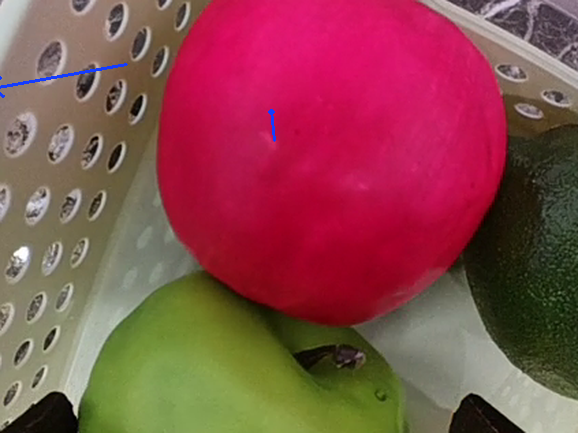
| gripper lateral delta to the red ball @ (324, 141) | 0.9cm right |
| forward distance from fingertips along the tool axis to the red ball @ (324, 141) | 0.8cm |
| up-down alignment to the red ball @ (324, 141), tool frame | 6.2cm up |
